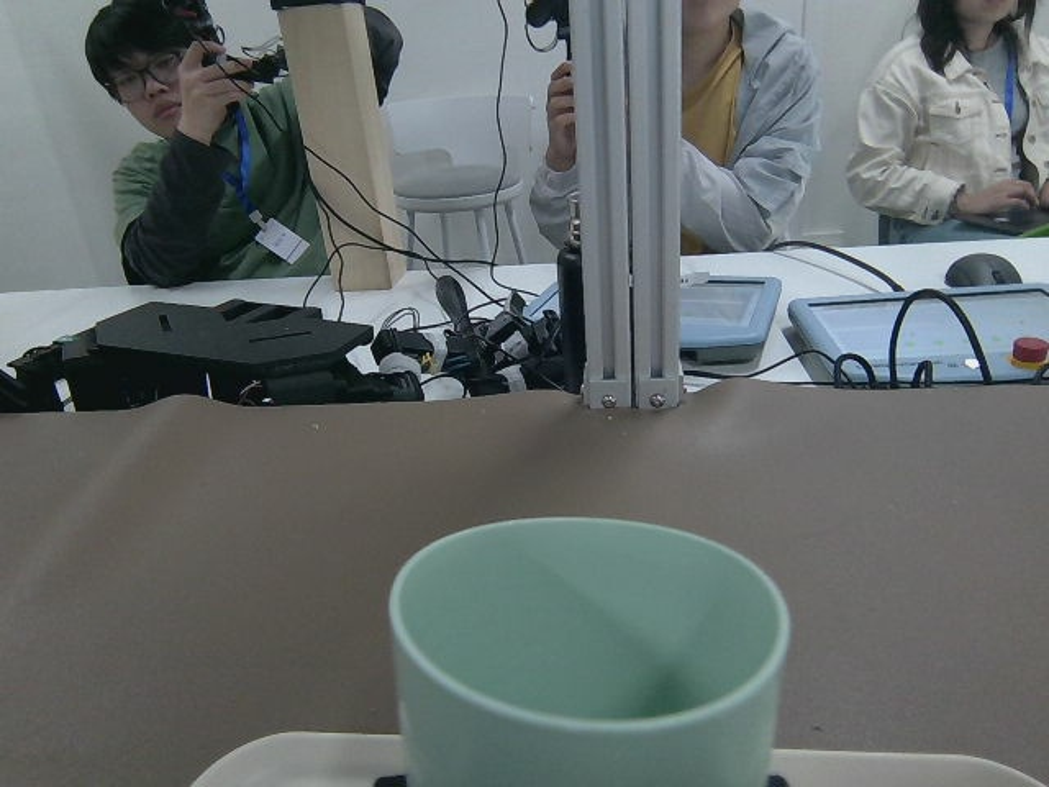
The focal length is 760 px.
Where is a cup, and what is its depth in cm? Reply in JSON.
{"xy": [574, 651], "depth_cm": 18.7}
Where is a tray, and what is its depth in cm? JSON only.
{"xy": [289, 758], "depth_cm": 29.2}
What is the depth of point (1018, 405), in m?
0.498
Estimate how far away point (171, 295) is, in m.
1.277
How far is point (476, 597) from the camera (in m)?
0.178
